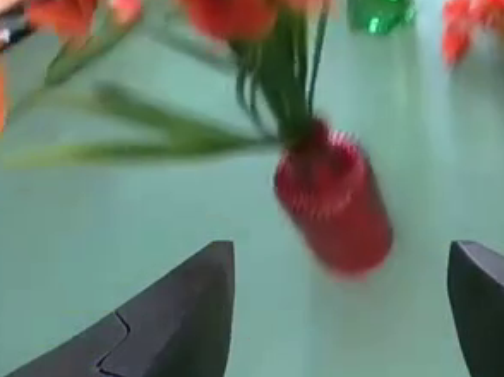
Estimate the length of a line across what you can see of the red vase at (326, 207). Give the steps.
Physical span ≈ 5.5 cm
Opposite edges: (298, 227), (373, 176)
Span in the image = sqrt((373 - 298)^2 + (227 - 176)^2) = 91 px
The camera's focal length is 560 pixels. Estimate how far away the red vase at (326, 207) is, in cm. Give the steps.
Depth = focal length * physical span / span in the image = 560 * 5.5 / 91 = 33.8 cm
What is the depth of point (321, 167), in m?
0.301
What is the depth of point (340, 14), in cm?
52.1
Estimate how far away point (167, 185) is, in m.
0.470
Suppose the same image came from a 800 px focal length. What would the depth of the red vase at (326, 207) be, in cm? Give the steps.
Depth = focal length * physical span / span in the image = 800 * 5.5 / 91 = 48.4 cm
